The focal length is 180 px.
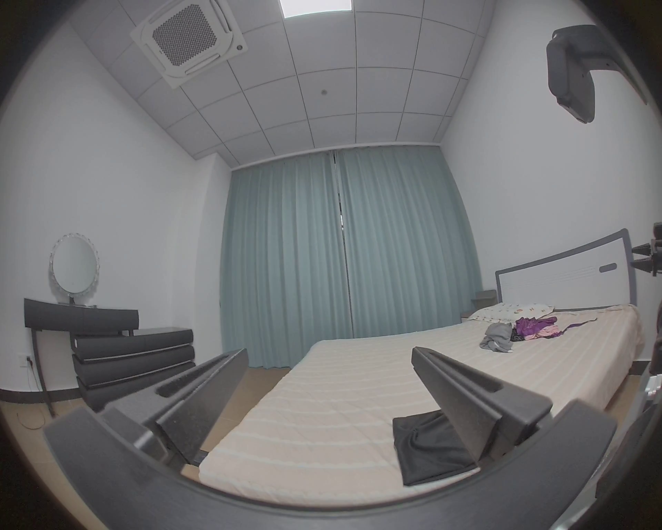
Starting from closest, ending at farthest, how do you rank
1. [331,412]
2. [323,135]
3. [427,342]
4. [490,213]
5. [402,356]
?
[331,412], [402,356], [427,342], [490,213], [323,135]

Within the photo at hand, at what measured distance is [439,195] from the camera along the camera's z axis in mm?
2064

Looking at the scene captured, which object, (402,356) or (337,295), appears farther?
(337,295)

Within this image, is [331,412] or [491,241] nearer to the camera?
[331,412]

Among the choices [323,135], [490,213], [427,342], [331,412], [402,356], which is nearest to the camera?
[331,412]

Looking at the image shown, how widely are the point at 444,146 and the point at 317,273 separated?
2641 millimetres

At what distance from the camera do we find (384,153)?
2.27 metres

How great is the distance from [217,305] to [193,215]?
1.17 m

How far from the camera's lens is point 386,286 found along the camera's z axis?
1920mm

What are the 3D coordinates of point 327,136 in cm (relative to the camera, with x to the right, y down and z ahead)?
(-4.2, -176.2, 213.4)

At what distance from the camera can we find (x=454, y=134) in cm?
177.0

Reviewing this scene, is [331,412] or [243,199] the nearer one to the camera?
[331,412]

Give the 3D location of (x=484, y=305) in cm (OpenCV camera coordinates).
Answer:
(177.5, 45.5, 162.7)

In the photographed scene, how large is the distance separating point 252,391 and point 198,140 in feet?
9.94

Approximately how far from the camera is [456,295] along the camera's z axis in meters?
1.84

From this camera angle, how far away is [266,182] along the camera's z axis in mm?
2369

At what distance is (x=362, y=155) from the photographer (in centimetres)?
229.4

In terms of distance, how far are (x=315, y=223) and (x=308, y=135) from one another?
1.24 m

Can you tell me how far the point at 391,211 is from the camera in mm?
2082

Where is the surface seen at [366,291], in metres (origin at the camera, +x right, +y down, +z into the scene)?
(0.396, 0.280, 1.931)

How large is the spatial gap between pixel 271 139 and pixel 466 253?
9.647 ft

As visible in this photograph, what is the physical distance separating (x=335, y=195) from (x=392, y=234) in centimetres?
86.9

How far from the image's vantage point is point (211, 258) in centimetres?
201.3
